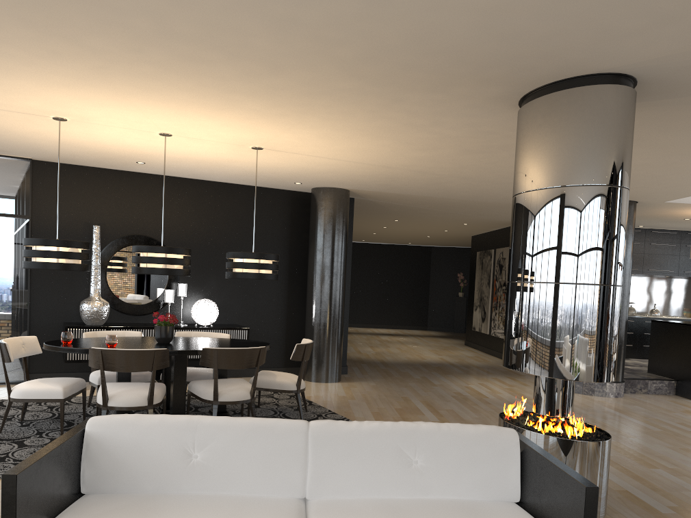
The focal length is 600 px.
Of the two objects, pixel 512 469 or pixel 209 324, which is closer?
pixel 512 469

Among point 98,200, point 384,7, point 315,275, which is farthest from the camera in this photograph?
point 315,275

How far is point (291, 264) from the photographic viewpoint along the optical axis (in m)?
8.92

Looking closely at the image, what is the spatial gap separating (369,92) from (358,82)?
22 cm

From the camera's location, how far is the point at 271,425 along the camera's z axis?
2.61 meters

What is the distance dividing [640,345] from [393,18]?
10.4 m

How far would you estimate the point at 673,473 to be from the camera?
188 inches

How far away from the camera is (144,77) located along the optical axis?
165 inches

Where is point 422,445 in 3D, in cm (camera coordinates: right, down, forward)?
(34, 83, 263)

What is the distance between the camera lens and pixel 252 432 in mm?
2574

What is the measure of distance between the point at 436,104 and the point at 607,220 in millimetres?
1511

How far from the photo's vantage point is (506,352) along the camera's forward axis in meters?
4.14

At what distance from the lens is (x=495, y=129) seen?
5080 millimetres

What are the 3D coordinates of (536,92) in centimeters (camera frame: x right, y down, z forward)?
(124, -108, 406)

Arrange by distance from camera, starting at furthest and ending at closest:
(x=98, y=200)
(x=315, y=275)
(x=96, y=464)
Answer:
(x=315, y=275) > (x=98, y=200) > (x=96, y=464)

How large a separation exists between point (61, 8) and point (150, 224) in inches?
199

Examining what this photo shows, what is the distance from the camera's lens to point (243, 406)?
6487mm

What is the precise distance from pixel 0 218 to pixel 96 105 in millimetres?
3257

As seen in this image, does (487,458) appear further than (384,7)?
No

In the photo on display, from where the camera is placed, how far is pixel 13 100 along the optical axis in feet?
16.0

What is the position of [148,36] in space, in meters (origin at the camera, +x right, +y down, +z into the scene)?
(-1.10, -1.23, 3.48)

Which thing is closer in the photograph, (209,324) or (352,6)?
(352,6)

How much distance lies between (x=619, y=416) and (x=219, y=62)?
19.6 feet
